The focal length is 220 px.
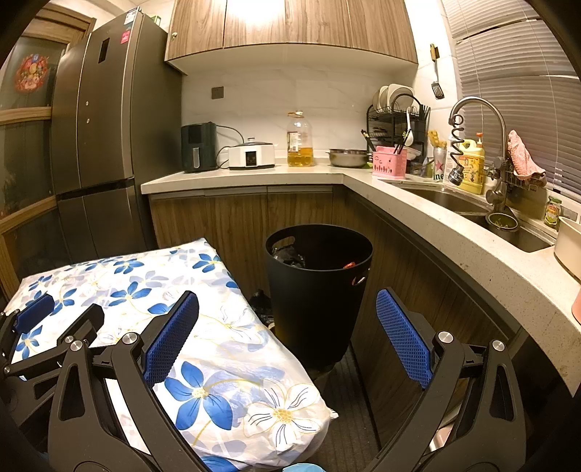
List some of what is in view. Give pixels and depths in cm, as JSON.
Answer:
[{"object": "pink caddy", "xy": [389, 163], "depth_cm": 82.4}, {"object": "black trash bin", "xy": [320, 290], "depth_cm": 35.8}, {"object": "sink", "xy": [446, 202], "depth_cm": 76.2}, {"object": "dark fridge", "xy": [108, 145], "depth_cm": 70.1}, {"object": "white cooker", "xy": [251, 155], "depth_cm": 111.3}, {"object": "flower-print cloth", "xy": [225, 348], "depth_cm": 27.6}]

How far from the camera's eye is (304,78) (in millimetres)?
1237

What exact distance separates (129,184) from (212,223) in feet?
1.490

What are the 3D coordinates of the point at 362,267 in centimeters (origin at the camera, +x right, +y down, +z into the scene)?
(13.1, 6.4, 36.7)

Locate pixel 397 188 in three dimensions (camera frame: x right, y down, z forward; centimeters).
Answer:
(33.3, -12.7, 60.6)

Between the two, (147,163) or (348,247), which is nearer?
(348,247)

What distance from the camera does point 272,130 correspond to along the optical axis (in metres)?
1.357

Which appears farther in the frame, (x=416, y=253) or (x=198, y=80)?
(x=198, y=80)

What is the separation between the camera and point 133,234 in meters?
0.864

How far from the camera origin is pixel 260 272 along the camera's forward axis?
43.61 inches

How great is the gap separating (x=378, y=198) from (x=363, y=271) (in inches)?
10.87

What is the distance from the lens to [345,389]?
28.95 inches

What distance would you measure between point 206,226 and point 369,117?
4.145 ft

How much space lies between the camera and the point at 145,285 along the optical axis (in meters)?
0.396

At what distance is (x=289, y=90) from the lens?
126.9 centimetres

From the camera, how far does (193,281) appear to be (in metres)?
0.444

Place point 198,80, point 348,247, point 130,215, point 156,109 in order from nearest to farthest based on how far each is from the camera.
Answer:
point 348,247 < point 130,215 < point 156,109 < point 198,80

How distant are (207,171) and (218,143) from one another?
0.315 m
